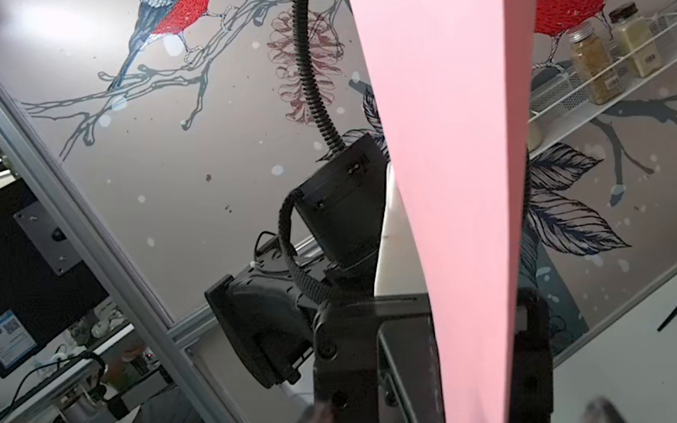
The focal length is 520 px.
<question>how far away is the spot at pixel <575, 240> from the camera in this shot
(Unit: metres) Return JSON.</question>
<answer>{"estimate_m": 0.891}</answer>
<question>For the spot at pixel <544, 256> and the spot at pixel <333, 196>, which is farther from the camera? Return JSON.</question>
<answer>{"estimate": "spot at pixel <544, 256>"}</answer>
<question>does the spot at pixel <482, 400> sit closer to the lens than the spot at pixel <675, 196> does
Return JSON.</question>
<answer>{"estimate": true}</answer>
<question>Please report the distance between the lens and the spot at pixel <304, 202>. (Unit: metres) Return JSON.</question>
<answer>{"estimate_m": 0.299}</answer>
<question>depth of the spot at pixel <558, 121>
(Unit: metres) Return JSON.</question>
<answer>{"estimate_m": 0.740}</answer>
